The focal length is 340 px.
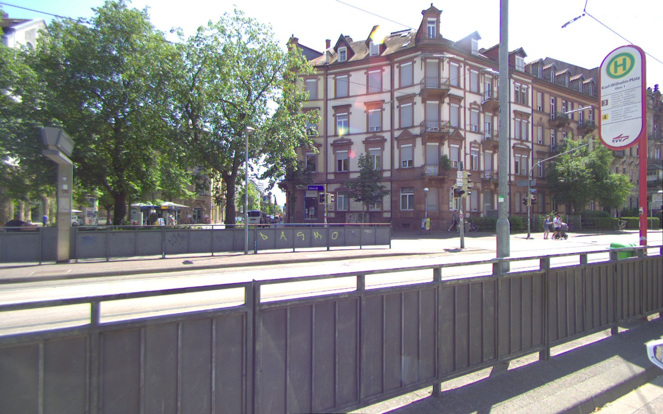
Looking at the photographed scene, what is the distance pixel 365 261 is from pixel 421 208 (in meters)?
20.9

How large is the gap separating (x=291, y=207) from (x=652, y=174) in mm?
53215

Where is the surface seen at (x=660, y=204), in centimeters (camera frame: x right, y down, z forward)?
(4179, -66, 4357)

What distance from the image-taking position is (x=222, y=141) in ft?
65.5

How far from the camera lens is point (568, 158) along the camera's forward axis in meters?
34.2

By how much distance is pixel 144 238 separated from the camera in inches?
398

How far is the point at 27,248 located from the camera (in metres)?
8.79

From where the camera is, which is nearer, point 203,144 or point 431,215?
point 203,144

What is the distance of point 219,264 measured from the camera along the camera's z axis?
30.4 ft

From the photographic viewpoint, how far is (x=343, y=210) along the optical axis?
108 ft

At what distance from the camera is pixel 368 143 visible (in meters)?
32.8

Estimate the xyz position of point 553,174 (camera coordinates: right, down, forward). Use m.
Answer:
(22.07, -3.39, 34.22)

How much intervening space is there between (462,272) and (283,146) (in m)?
11.7

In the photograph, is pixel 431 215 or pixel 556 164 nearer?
pixel 431 215

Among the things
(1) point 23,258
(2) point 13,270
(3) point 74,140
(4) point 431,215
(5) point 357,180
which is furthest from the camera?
(5) point 357,180

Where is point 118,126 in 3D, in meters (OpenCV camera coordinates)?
(-11.16, -4.15, 17.64)

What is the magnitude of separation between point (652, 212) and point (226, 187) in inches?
2093

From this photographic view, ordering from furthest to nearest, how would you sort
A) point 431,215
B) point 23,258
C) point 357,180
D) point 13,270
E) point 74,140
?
point 357,180 → point 431,215 → point 74,140 → point 23,258 → point 13,270

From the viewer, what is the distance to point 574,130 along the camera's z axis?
137 feet

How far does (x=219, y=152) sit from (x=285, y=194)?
15.7 metres

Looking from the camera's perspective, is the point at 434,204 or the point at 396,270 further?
the point at 434,204

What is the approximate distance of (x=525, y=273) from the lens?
8270mm

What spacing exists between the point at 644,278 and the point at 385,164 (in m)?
28.2
